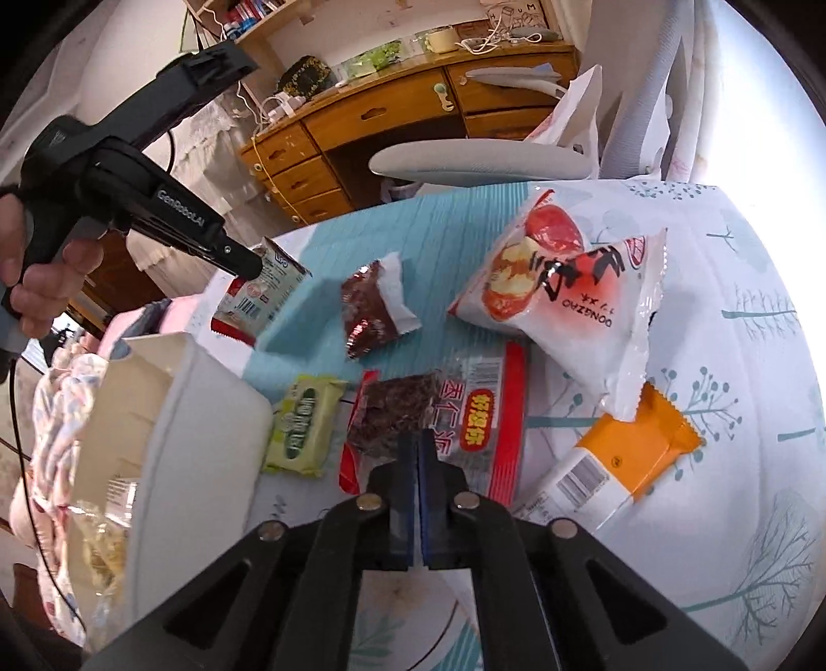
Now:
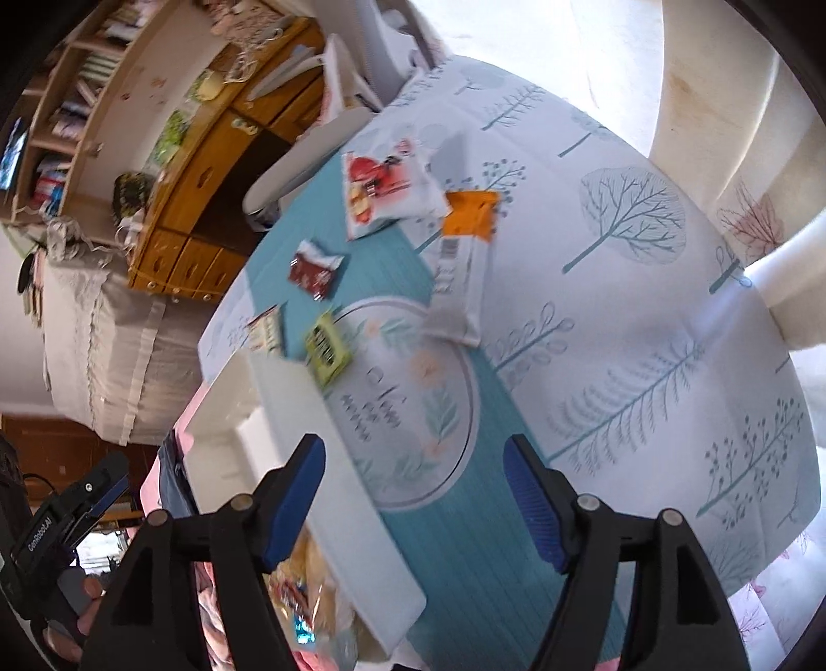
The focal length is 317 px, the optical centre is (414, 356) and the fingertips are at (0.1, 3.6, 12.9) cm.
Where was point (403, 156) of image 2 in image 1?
[630, 265]
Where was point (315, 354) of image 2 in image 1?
[284, 421]
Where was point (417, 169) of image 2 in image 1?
[632, 304]
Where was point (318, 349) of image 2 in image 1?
[292, 419]
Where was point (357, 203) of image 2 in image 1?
[504, 273]
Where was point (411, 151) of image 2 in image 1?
[642, 267]
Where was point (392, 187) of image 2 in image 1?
[581, 301]
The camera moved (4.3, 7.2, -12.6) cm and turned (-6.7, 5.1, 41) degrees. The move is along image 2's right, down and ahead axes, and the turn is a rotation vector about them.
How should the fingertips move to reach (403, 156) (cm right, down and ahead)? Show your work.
In image 1: (630, 265)
Lens distortion: too large to triangulate
Estimated depth ~ 23.8 cm
Right of the camera ~ -0.9 cm
Down from the camera ~ -17.6 cm
Offset = (right, down, depth) - fingertips = (-0.9, -17.6, 23.8) - (0.1, 3.6, 12.9) = (-1.0, -21.2, 10.9) cm
Would the fingertips close on that exact spot? no
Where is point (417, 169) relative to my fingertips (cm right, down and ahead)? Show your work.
In image 1: (632, 304)
Lens distortion: too large to triangulate
Estimated depth ~ 23.6 cm
Right of the camera ~ 0.3 cm
Down from the camera ~ -15.9 cm
Offset = (right, down, depth) - fingertips = (0.3, -15.9, 23.6) - (0.1, 3.6, 12.9) = (0.2, -19.5, 10.7) cm
Would the fingertips close on that exact spot? no
